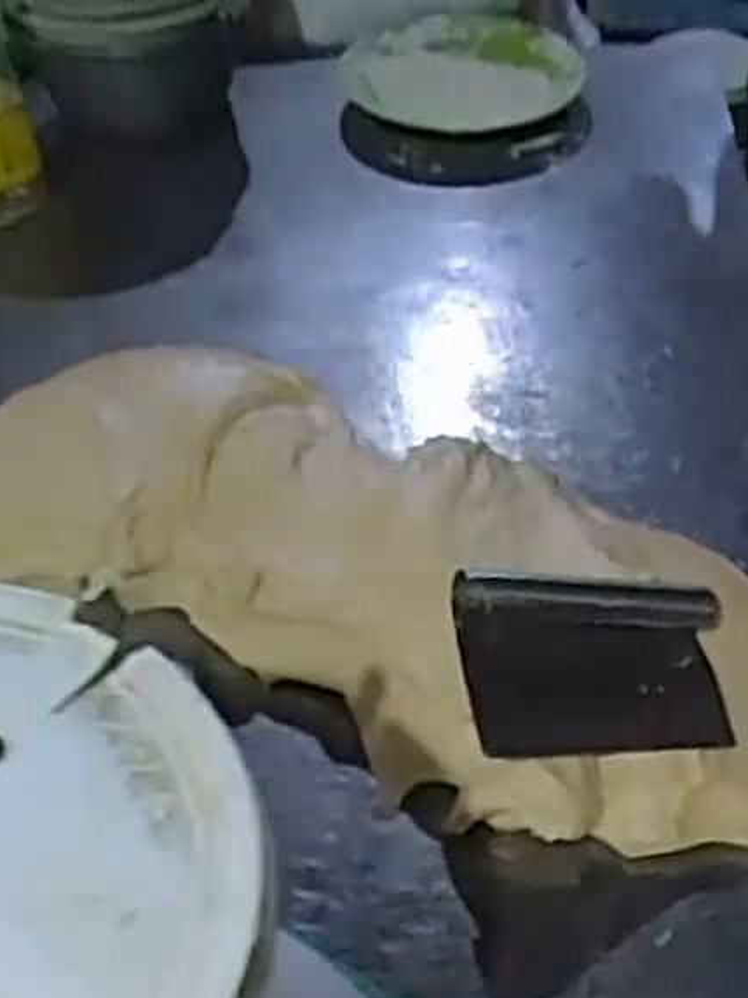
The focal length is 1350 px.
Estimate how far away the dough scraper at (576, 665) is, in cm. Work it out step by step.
Edge pixels: (454, 619), (721, 619)
Actual size ~ 14.0 cm
Apparent size = 721 - 454 = 267 px
Distance from the camera = focal length * actual size / apparent size = 1350 * 14.0 / 267 = 70.8 cm
